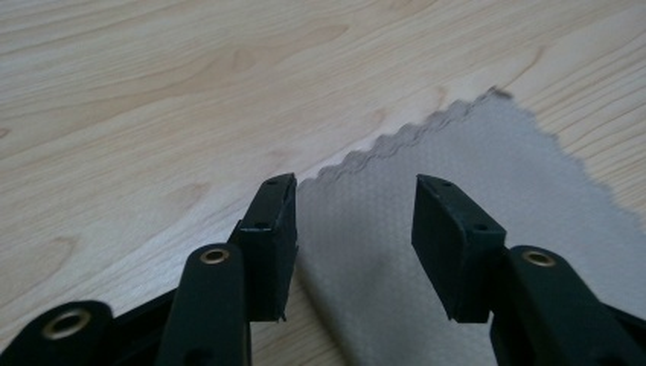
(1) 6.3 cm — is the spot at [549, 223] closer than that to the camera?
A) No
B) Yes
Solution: A
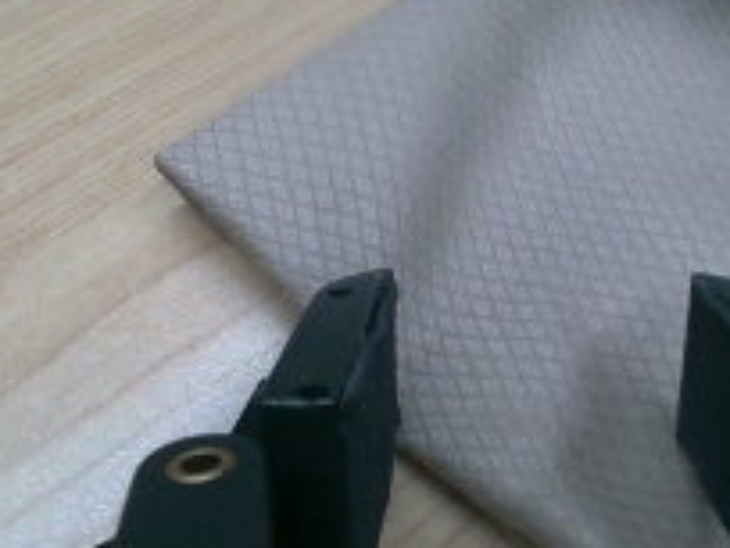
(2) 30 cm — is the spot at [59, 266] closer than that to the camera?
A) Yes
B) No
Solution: A
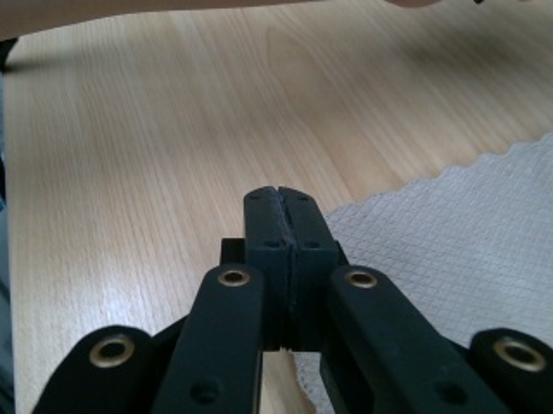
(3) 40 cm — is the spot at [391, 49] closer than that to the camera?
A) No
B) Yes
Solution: B
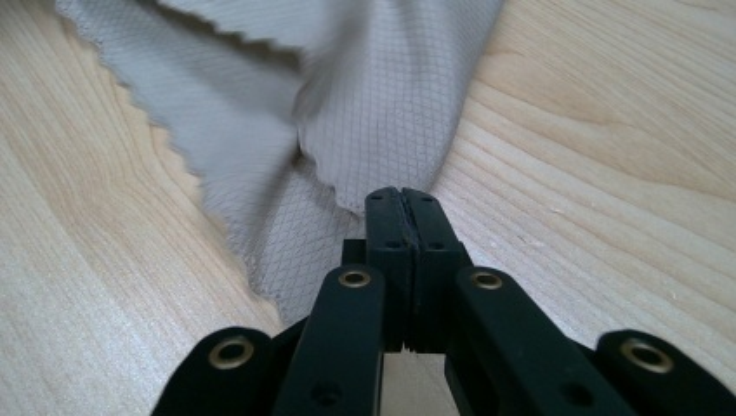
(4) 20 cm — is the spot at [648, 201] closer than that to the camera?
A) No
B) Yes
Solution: B
